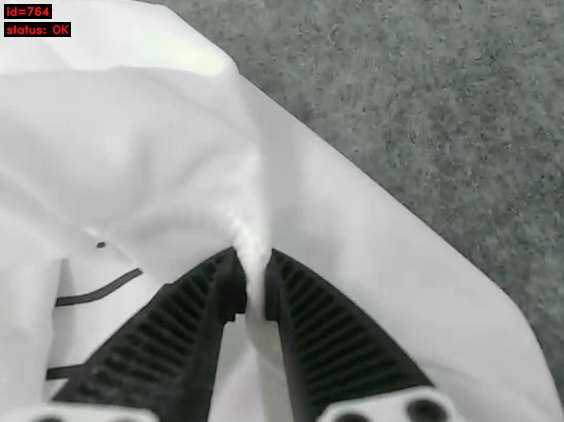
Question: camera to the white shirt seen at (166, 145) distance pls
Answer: 15.0 cm

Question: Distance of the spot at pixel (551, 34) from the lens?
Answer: 17.8 cm

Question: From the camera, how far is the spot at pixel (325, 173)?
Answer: 15.3 cm

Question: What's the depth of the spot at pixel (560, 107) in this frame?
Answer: 16.7 cm

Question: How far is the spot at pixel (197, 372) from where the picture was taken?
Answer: 9.1 cm

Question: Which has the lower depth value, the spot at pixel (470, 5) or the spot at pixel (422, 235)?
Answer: the spot at pixel (422, 235)

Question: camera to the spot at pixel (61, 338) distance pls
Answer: 14.1 cm

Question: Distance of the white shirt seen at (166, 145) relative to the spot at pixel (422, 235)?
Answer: 8.6 cm

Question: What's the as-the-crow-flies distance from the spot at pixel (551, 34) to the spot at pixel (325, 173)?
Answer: 10.7 cm

